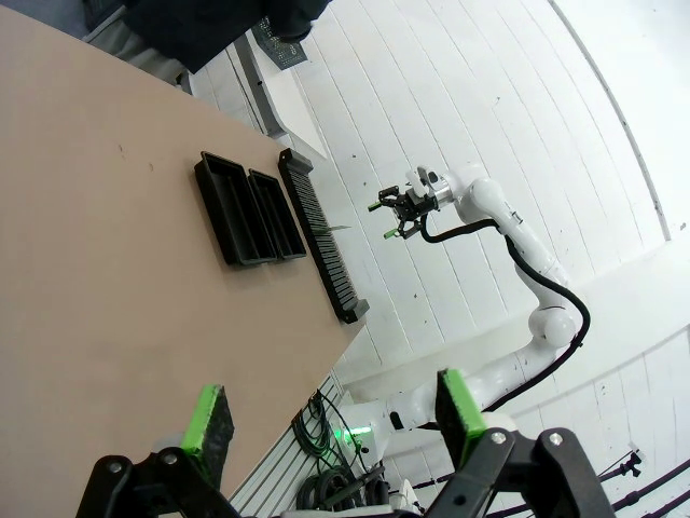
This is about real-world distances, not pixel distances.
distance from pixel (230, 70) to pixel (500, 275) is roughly 2.12 m
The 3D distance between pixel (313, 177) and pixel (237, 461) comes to 1.97 m.
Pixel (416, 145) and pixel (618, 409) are 2.03 m apart.
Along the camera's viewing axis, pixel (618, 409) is 1.86 m out.
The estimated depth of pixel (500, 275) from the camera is 1.98 m.
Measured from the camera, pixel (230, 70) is 2.31 m away.
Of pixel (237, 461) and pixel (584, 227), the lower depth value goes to pixel (237, 461).
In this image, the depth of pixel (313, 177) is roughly 2.24 m.
